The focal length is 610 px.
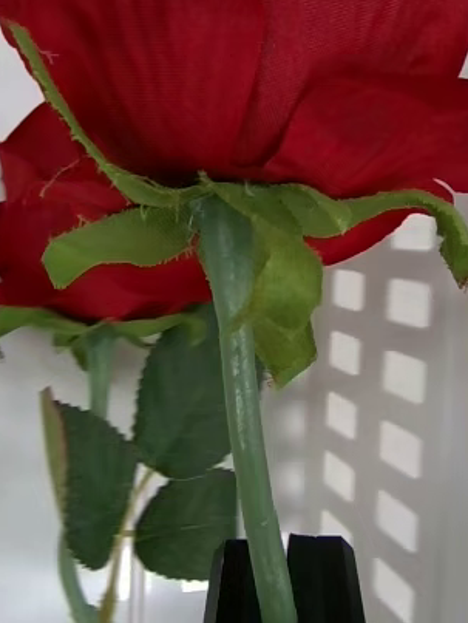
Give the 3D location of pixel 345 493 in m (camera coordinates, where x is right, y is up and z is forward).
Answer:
(0.044, -0.071, 0.241)

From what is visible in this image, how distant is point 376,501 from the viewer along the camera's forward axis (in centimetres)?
22.4

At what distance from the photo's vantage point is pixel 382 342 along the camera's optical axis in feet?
0.699

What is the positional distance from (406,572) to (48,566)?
5.28 inches

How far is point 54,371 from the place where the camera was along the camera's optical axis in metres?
0.234

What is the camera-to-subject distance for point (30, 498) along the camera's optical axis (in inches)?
9.44

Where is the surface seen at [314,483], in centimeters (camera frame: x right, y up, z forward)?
(3.3, -7.0, 25.5)

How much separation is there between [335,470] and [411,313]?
0.262ft

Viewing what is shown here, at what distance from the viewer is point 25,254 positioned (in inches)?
6.65

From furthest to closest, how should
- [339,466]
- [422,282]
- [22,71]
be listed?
[339,466] > [22,71] > [422,282]

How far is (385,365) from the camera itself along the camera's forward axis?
0.700 feet

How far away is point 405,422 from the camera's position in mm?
207

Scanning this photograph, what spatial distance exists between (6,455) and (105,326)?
0.084 meters

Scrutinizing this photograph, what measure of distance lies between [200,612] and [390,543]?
91 millimetres

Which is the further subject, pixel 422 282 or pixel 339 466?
pixel 339 466

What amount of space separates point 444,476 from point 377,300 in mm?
62

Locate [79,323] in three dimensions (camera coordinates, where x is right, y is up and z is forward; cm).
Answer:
(-4.5, -0.3, 18.2)

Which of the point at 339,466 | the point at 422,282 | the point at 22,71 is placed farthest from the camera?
the point at 339,466

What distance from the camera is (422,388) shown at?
0.644ft

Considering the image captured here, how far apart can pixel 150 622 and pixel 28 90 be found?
212 millimetres

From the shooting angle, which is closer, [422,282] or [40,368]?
[422,282]

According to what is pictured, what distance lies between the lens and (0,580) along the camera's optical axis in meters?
0.242
